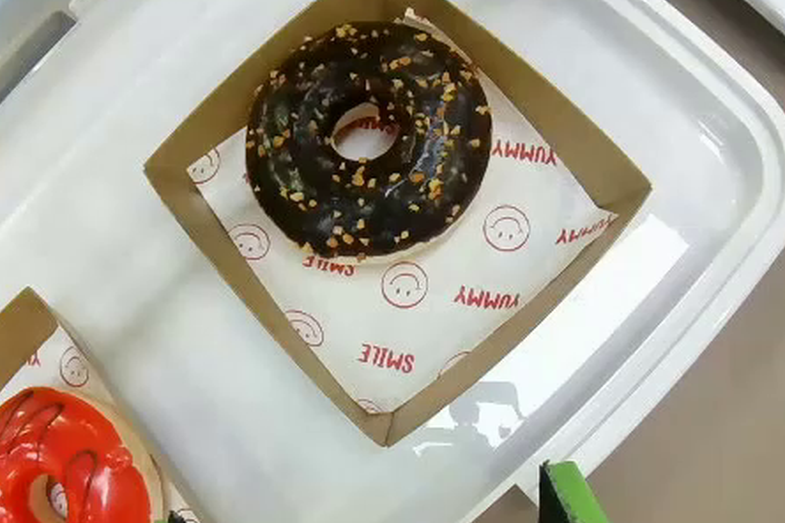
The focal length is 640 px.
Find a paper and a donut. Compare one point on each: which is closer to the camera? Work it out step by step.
Paper: at (60, 368), depth ≈ 26.5 cm
Donut: at (340, 205), depth ≈ 21.9 cm
Compare the depths: 21.9 < 26.5
Closer to the camera: donut
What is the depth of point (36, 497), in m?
0.24
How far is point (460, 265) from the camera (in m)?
0.24
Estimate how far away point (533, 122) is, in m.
0.23
